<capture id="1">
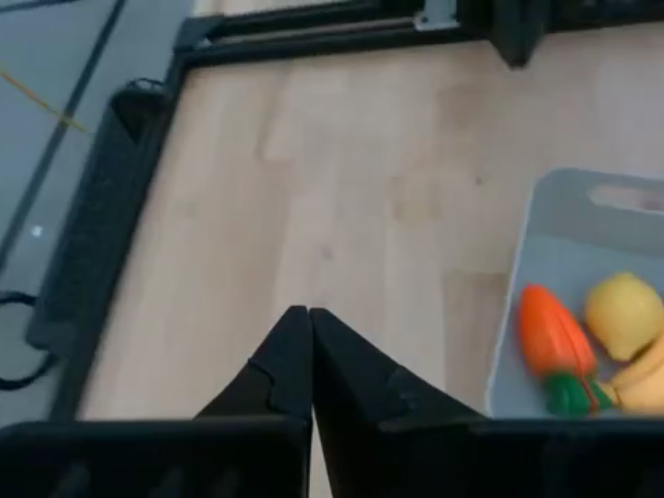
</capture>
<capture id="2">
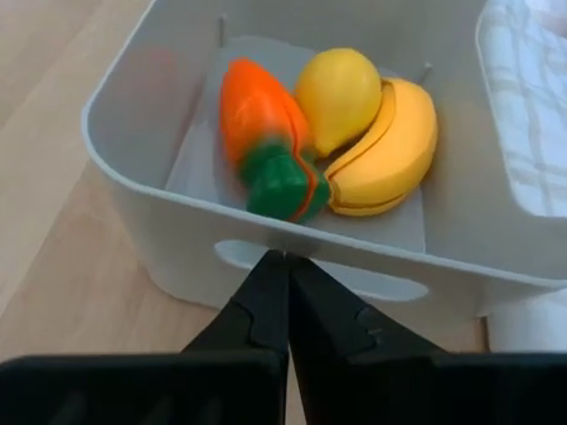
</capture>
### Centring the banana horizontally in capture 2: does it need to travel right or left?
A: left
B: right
A

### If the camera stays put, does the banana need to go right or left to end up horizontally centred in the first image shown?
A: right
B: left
B

